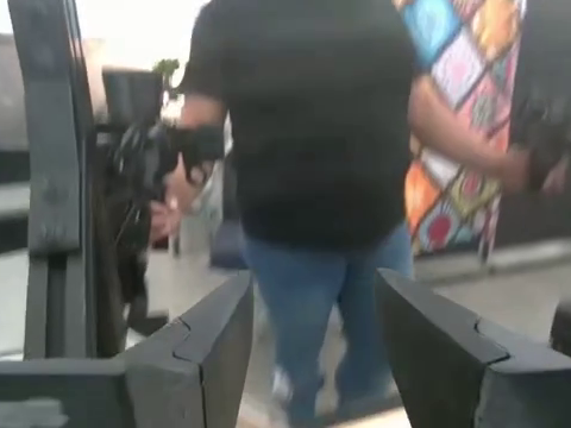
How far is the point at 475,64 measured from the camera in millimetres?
2367

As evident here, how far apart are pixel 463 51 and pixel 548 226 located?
1.513 metres

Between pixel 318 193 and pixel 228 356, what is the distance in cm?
61.9

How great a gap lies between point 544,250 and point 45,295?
11.282 feet

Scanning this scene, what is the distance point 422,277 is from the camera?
2429 millimetres

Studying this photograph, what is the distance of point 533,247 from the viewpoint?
288.9cm

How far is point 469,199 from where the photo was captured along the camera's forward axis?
249.7cm

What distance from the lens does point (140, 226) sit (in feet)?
1.523

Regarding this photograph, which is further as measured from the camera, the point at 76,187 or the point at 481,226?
the point at 481,226

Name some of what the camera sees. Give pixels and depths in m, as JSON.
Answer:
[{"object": "black shirt", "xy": [312, 131], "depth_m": 0.661}]

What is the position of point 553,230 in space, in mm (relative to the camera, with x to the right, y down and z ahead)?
(2027, 121, 2933)

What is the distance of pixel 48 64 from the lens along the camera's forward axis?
6.53 inches

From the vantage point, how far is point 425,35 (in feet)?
7.326

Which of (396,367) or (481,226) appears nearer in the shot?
(396,367)

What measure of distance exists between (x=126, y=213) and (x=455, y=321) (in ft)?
1.427

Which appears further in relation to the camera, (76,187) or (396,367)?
(76,187)

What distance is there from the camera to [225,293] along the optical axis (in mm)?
87

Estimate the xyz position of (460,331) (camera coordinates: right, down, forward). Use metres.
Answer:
(0.031, 0.021, 0.069)
